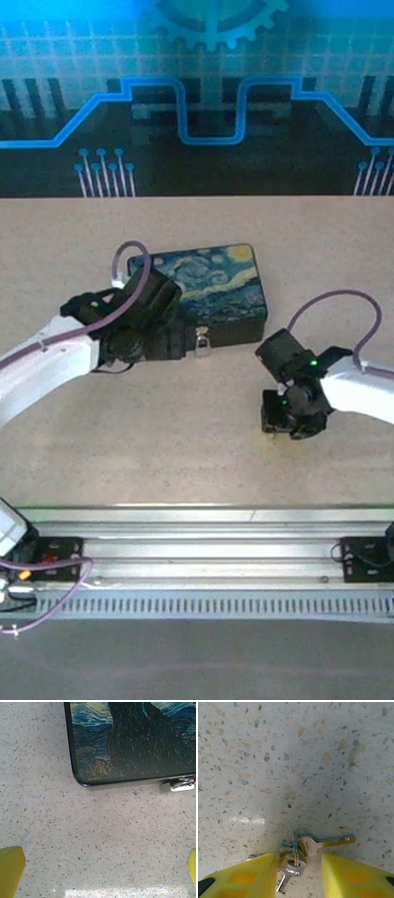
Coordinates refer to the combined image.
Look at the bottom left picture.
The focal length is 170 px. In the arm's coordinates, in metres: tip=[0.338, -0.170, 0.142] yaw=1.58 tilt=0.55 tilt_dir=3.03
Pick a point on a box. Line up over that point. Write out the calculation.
Box: at (137, 740)
Going straight down, the gripper lands at: (98, 828)
Offset right in the picture ≈ 0.031 m
Offset up in the picture ≈ 0.086 m
Picture right, in the arm's axes = (cos(yaw), sin(yaw)) = (cos(1.58), sin(1.58)) = (-0.009, 1.000)
Picture up, in the arm's axes = (-sin(yaw), cos(yaw)) = (-1.000, -0.009)
Move = offset right × picture right + offset up × picture up = 0.031 × (-0.009, 1.000) + 0.086 × (-1.000, -0.009) = (-0.086, 0.030) m
Goal = tip + move = (0.338, -0.170) + (-0.086, 0.030) = (0.252, -0.140) m
Length of the move = √((-0.086)² + 0.030²) = 0.091 m
Lined up before the move (within 0.02 m)? 0.091 ≥ 0.02, so no
